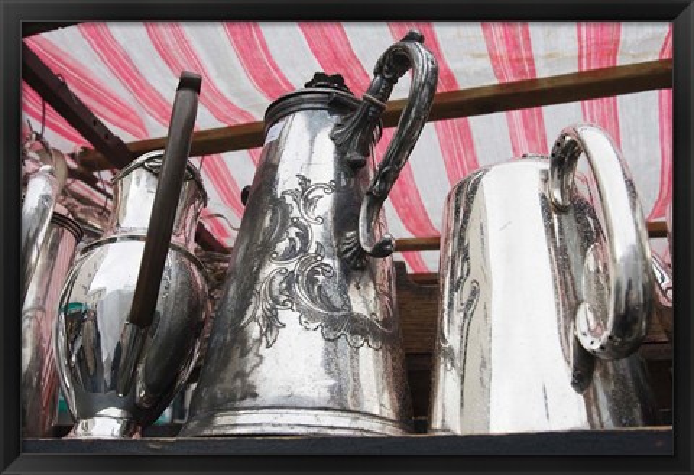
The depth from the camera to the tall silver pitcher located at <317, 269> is 94 centimeters.
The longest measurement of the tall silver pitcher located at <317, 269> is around 29 centimeters.
